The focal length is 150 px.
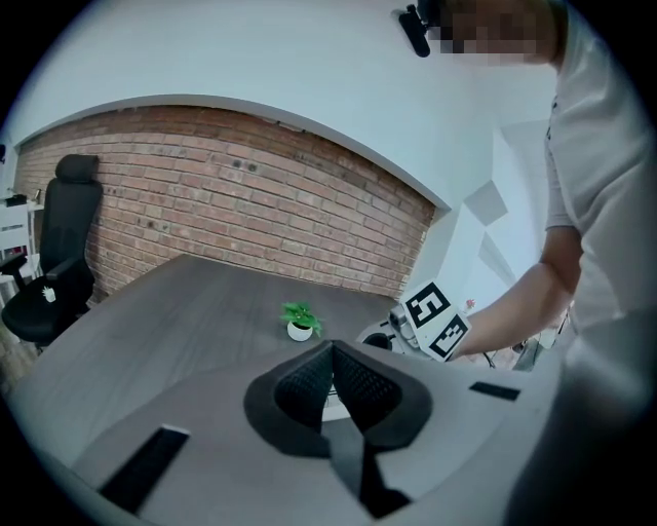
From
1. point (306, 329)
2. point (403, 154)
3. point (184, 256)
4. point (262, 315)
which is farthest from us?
point (403, 154)

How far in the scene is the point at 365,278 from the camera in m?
0.896

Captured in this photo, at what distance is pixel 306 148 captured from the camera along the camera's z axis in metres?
0.610

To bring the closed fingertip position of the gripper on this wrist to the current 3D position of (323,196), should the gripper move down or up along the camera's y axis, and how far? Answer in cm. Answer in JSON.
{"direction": "up", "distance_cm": 37.0}

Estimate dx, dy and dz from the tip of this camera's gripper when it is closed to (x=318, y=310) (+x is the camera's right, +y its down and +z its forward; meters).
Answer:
(-0.043, 0.118, 0.436)

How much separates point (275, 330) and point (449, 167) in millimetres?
1162

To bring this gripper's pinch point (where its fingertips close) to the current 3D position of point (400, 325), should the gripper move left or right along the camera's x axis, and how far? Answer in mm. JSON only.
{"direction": "right", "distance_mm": 95}

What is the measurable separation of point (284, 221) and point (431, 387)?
0.726m

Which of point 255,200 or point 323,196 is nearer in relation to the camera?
point 255,200

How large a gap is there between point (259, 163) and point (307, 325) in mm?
677

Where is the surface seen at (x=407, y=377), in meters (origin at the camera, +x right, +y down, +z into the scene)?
(0.035, 0.051, 0.056)

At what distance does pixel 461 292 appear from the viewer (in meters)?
0.920

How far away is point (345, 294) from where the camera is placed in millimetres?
783

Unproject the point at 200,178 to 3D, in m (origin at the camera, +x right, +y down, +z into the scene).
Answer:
(-0.567, -0.380, 0.522)

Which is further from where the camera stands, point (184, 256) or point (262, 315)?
point (184, 256)

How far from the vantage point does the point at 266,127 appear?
53.4 cm

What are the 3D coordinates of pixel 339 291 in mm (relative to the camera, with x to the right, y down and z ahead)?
(57, 145, 798)

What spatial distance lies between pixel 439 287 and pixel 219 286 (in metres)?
0.591

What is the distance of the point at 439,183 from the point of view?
0.696 m

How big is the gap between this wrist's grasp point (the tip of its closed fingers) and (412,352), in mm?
135

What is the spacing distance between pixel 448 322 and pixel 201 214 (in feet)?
2.864

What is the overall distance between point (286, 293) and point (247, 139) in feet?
2.284

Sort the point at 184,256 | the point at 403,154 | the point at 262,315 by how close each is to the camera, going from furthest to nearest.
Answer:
the point at 403,154
the point at 184,256
the point at 262,315

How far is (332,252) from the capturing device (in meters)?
0.790

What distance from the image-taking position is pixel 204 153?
0.494 meters

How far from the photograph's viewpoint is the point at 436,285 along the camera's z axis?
0.585 ft

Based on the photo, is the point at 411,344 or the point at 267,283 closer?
the point at 411,344
